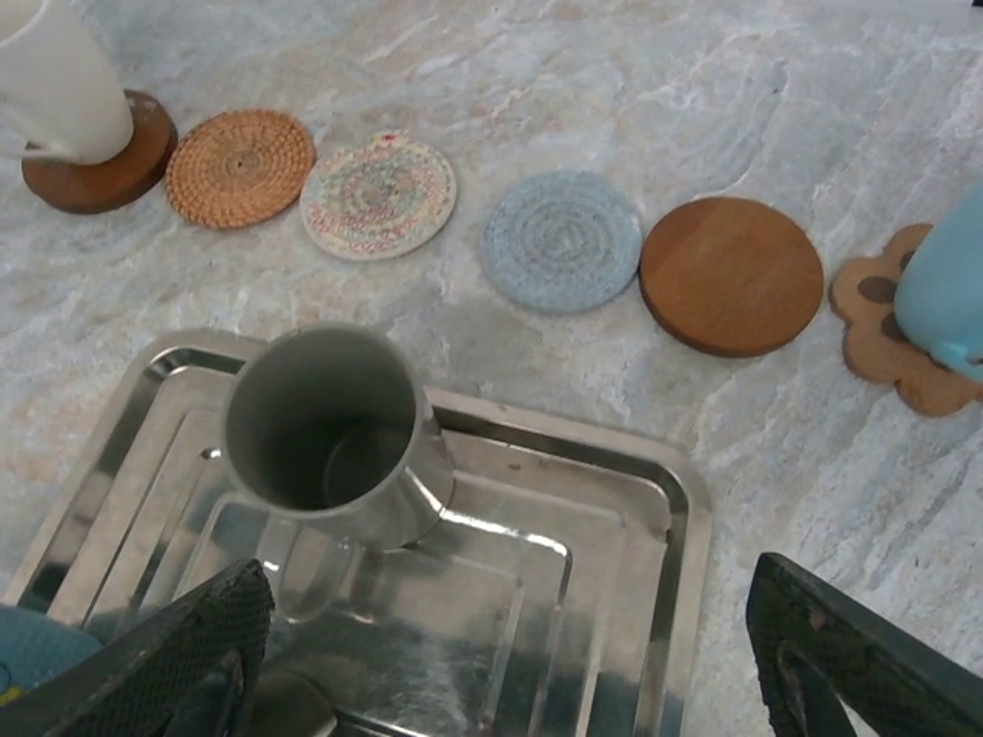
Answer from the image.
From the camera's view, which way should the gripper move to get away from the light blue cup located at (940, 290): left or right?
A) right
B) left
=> B) left
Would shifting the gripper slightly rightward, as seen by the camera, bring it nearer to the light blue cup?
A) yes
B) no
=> A) yes
